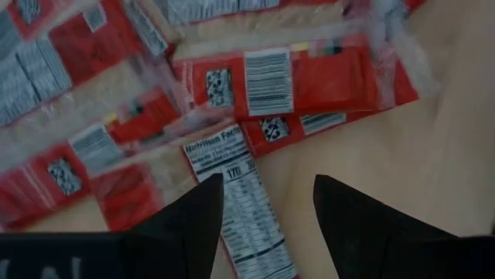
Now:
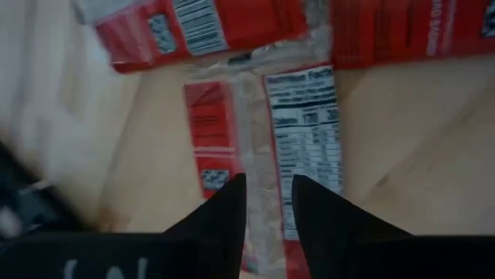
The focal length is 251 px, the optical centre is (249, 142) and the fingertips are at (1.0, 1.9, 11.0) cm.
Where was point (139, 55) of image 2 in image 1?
[42, 204]
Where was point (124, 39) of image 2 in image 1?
[19, 194]
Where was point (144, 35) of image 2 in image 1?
[43, 184]
